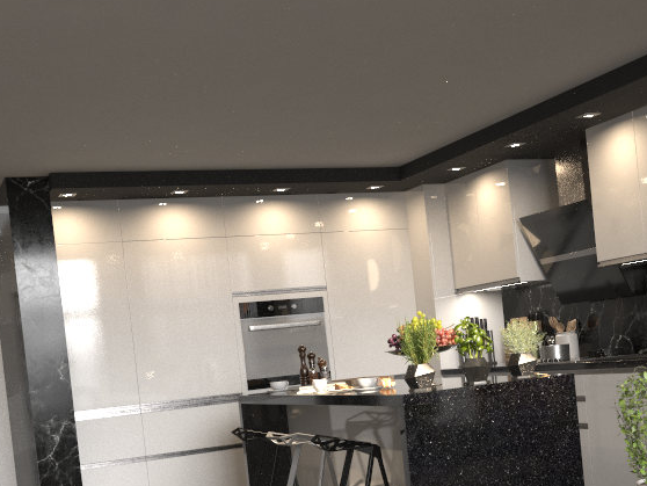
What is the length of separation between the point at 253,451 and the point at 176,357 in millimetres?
1158

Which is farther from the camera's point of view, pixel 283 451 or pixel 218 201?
pixel 218 201

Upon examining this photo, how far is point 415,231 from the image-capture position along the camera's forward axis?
785 cm

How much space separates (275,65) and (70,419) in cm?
295

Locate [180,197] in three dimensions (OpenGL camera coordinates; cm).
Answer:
(-100, 30, -729)

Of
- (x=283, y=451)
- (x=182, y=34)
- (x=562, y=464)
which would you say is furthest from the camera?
(x=283, y=451)

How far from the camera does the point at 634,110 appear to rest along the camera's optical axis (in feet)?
19.0

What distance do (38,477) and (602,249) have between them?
3.77m

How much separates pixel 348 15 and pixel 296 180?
3.11 metres

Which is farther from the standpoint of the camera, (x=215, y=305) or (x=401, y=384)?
(x=215, y=305)

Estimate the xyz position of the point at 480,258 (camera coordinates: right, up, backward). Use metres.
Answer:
(1.13, -0.11, -7.34)

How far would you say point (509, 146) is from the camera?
6531 millimetres

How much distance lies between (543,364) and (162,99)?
114 inches

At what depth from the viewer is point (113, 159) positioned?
6306mm

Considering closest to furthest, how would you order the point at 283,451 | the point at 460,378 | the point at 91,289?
the point at 460,378
the point at 283,451
the point at 91,289

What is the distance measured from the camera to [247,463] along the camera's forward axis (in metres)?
6.21

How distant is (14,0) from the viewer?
363 cm

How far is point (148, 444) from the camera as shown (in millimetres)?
6941

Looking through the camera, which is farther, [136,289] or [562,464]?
[136,289]

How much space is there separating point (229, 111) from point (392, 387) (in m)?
1.66

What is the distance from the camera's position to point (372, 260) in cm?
780

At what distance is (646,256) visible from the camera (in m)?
5.72

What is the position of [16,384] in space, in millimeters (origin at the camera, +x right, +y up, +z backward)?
(-2096, -970, -6983)
